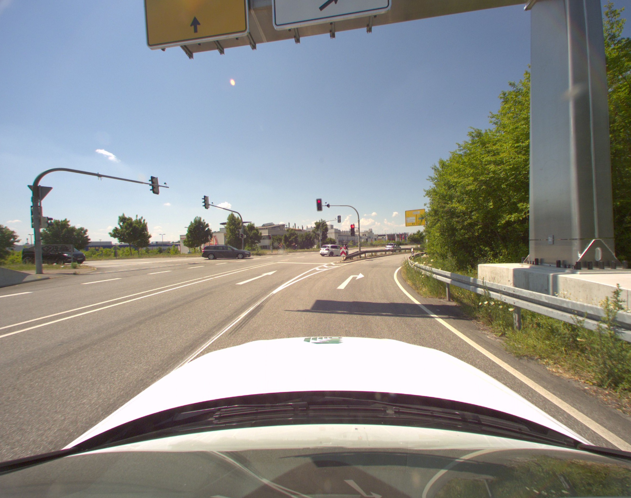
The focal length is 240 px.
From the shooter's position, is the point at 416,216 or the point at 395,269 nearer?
the point at 395,269

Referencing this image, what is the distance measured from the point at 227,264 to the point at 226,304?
40.5ft

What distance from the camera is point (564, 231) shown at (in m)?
5.18

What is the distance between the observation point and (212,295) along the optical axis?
23.1 ft

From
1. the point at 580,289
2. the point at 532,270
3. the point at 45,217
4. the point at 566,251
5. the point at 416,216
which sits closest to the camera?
the point at 580,289

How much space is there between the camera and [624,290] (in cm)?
368

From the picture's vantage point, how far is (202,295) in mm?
7125

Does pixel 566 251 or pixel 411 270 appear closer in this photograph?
pixel 566 251

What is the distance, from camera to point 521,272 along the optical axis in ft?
19.1

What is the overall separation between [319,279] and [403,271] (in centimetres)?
479

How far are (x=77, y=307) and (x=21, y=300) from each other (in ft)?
7.85

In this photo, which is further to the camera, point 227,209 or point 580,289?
point 227,209

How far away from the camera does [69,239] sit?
46.3 metres

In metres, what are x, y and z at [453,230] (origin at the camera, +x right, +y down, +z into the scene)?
(7.42, -0.96, 13.14)

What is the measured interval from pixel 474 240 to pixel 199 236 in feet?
169

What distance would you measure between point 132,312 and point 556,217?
9772 mm

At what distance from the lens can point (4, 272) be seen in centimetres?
858

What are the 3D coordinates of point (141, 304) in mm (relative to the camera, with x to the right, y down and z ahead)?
(-4544, 1423, 6023)

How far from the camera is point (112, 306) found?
578cm

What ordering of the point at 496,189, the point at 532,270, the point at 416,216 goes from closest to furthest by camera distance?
1. the point at 532,270
2. the point at 496,189
3. the point at 416,216

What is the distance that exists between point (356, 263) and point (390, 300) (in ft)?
41.2

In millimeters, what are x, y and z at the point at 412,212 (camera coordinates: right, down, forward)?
(20264, -7669, 51720)

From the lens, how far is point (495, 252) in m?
11.1
